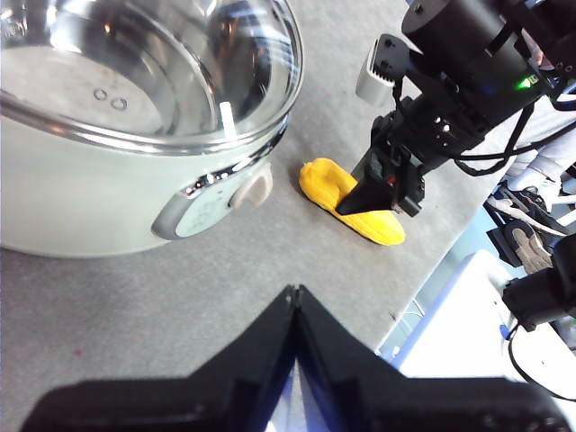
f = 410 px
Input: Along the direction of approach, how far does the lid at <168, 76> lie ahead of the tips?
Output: 10.7 in from the fingertips.
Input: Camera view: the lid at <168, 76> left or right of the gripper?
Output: It's left for the lid at <168, 76>.
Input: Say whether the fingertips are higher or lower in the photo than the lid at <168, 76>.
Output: The fingertips are lower in the photo.
